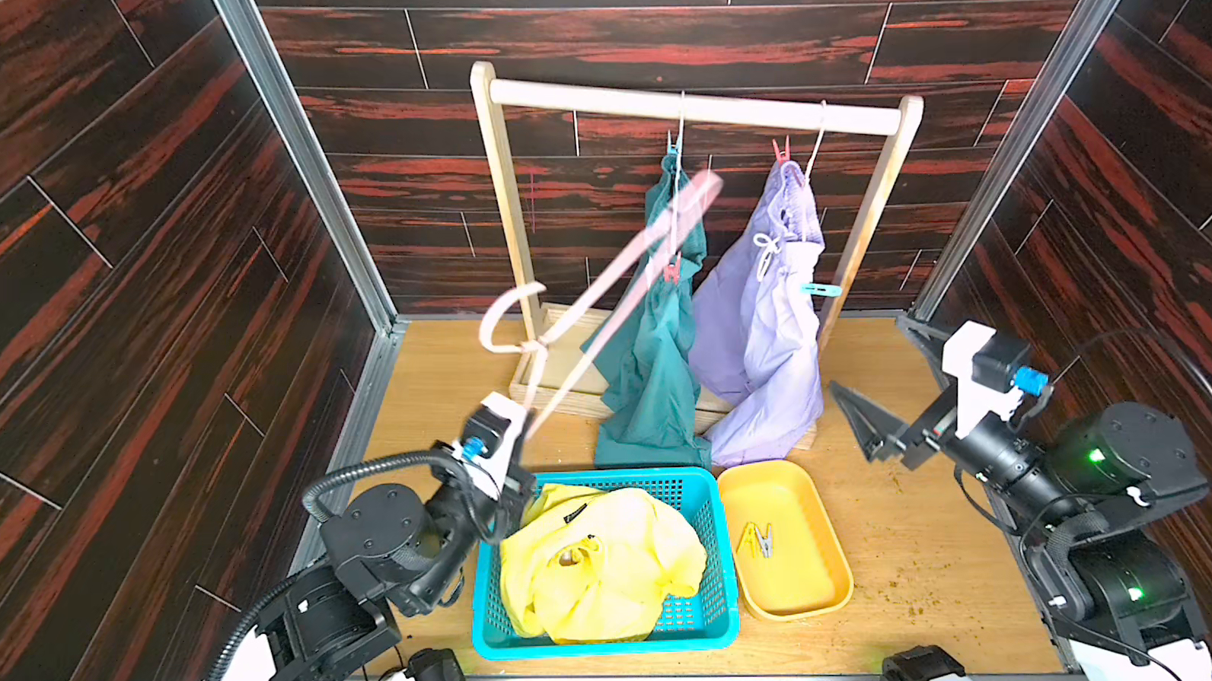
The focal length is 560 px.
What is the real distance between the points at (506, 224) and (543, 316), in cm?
32.9
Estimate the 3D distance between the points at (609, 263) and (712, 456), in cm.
51.7
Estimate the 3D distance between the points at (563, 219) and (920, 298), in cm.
78.3
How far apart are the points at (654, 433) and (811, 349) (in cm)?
28.6
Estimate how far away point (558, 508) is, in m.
0.799
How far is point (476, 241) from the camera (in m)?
1.095
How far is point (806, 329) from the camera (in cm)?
69.0
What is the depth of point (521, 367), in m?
1.068
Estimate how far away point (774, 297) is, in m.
0.742
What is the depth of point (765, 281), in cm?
80.6
